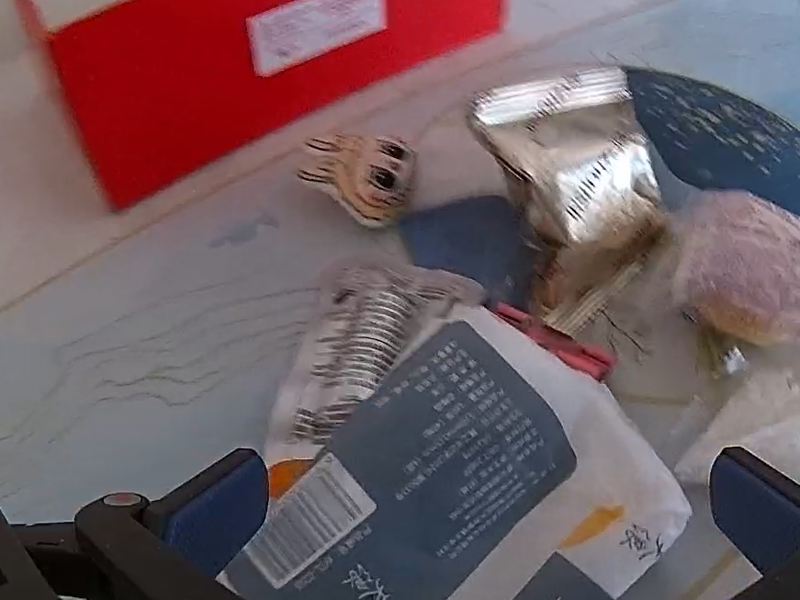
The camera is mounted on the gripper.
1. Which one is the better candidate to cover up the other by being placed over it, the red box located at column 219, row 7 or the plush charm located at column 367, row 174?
the red box
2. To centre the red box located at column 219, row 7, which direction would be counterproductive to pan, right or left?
right
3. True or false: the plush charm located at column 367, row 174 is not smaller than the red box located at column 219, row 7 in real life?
false
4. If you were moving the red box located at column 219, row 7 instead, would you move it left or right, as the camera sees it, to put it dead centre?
right
